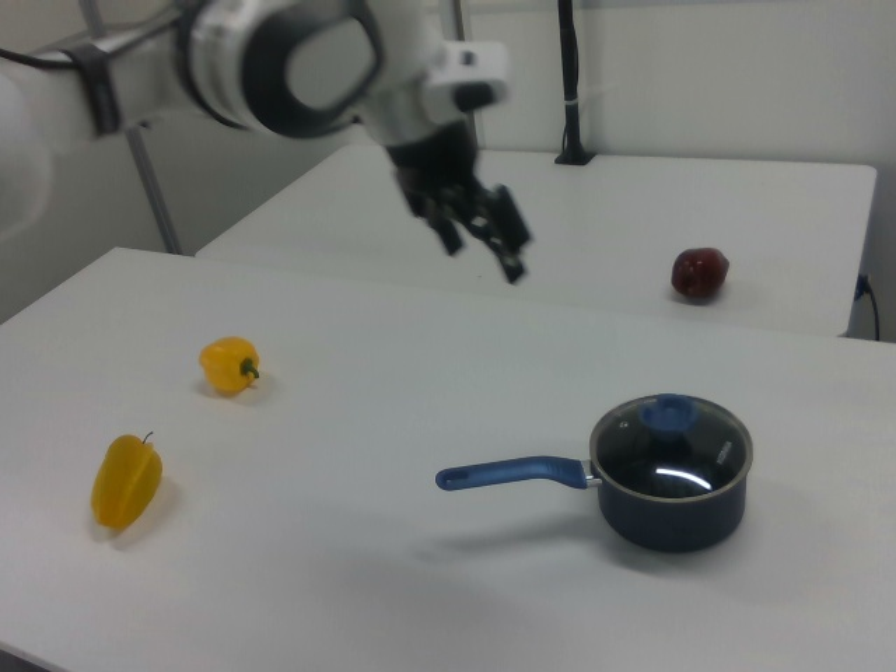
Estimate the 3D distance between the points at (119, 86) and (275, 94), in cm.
13.0
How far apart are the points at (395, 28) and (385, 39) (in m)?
0.011
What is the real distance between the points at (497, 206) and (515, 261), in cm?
6.9
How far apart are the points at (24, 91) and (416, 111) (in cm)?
27.6
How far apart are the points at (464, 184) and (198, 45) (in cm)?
23.6
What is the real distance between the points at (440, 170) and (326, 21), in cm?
16.8
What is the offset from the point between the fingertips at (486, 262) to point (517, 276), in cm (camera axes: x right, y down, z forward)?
2.6, 1.7, -4.9
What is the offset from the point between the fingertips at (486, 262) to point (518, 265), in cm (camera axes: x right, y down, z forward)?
2.7, 0.7, -5.3
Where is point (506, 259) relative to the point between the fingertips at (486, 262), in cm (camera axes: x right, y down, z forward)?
1.5, 0.2, -5.7
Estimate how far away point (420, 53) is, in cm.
64.4
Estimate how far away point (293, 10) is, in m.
0.573
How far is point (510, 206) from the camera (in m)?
0.716
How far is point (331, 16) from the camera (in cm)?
57.7
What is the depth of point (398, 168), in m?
0.718
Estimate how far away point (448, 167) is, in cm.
70.6
